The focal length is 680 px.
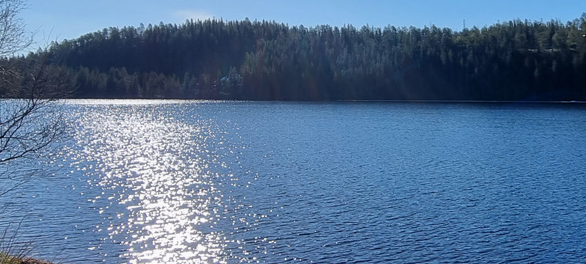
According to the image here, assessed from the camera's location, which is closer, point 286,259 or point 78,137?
point 286,259

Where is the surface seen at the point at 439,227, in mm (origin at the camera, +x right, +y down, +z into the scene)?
(5249, 3421, 24033)

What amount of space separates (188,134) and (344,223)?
50873 millimetres

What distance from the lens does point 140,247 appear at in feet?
77.7

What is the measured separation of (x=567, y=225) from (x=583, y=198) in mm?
6209

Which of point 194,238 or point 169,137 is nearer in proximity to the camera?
point 194,238

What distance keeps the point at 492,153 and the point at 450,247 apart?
29.1 metres

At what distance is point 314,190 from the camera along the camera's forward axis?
110ft

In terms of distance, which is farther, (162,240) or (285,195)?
(285,195)

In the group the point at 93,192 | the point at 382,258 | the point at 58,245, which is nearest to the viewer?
the point at 382,258

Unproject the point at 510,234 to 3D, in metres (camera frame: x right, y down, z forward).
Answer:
(7.40, 3.51, 22.59)

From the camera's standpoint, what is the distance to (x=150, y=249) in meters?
23.3

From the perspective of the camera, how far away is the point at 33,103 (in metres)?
12.7

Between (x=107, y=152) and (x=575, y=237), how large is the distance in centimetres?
4197

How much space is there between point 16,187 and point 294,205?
1399 centimetres

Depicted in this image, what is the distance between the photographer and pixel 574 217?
82.0 ft

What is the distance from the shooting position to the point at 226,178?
131 ft

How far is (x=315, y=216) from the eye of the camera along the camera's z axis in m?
27.2

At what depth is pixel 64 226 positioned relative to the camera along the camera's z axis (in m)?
27.2

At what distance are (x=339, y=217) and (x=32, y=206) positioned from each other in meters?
13.5

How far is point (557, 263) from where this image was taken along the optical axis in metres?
18.8

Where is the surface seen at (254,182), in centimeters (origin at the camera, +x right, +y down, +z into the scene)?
(-187, 263, 3769)

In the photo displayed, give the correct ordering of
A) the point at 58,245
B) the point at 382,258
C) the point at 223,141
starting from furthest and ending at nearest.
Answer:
the point at 223,141 → the point at 58,245 → the point at 382,258
